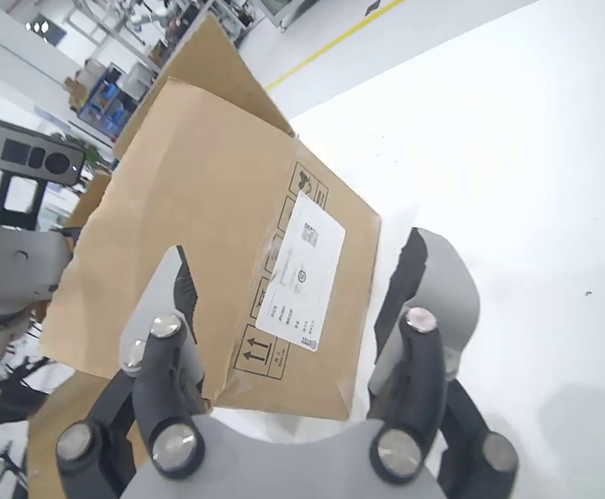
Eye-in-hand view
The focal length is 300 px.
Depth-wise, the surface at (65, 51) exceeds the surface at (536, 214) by 5.06m.
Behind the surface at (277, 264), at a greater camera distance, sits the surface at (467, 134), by 0.08m.
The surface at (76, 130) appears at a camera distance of 5.58m.
